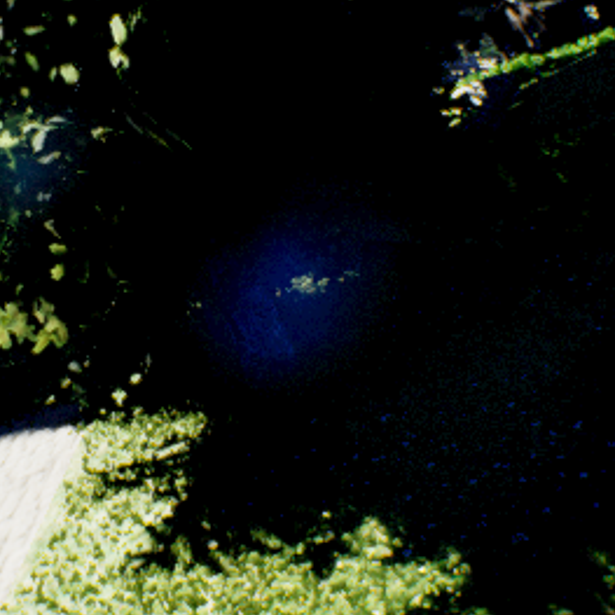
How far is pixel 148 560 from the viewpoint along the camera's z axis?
935cm

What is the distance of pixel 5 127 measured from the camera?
10.8 metres

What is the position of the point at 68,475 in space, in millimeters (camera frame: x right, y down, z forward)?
(-4196, 2929, 12852)

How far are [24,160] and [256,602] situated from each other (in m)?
5.75

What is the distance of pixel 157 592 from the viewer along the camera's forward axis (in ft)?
28.2

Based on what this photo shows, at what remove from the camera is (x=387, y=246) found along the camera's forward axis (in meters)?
11.3

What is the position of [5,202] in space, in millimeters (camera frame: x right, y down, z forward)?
(-3938, -1355, 9116)

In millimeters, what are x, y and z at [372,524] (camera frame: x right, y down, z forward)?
(585, 2284, 8720)

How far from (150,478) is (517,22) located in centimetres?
5438

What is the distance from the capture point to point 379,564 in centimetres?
806

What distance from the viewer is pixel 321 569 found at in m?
8.26

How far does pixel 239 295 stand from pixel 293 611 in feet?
20.3

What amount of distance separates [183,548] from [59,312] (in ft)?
15.9

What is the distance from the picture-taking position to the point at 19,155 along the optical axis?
960cm

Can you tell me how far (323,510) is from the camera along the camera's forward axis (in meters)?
9.37

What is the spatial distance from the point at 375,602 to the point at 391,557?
62 centimetres

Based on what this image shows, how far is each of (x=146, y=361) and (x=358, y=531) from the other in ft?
22.2

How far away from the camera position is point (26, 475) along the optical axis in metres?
13.5
